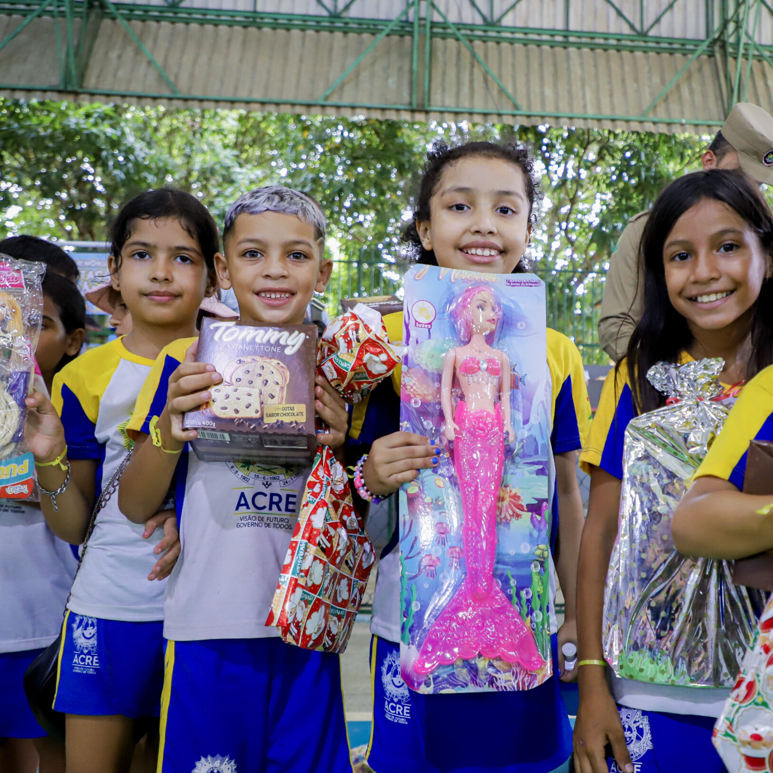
I'd like to know the distance between the panettone box at [257, 393] and the silver cellophane gift bag at [644, 555].
a. 0.53 m b. 1.00 m
Answer: a
How far into the scene is the spot at [674, 237], counting from the camera?
a. 1.36 m b. 0.66 m c. 2.81 m
Answer: a
i need the depth for the silver cellophane gift bag
a. 1.25 m b. 0.74 m
Answer: a
Give me the range from the camera to the spot at [138, 242].
a. 0.89 m b. 0.46 m c. 1.74 m d. 0.23 m
Answer: c
